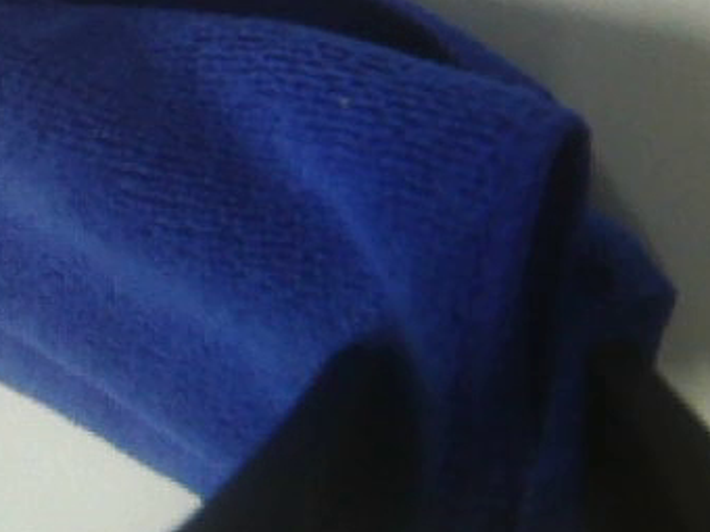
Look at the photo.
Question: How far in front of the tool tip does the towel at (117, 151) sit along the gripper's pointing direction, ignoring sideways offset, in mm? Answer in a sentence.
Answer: The towel at (117, 151) lies ahead of the gripper tips, along the gripper axis, by 7 mm.

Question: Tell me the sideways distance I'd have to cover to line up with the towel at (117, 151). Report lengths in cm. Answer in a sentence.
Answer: Centering the tool tip on the towel at (117, 151) calls for a sideways translation of 3.9 cm to the left.

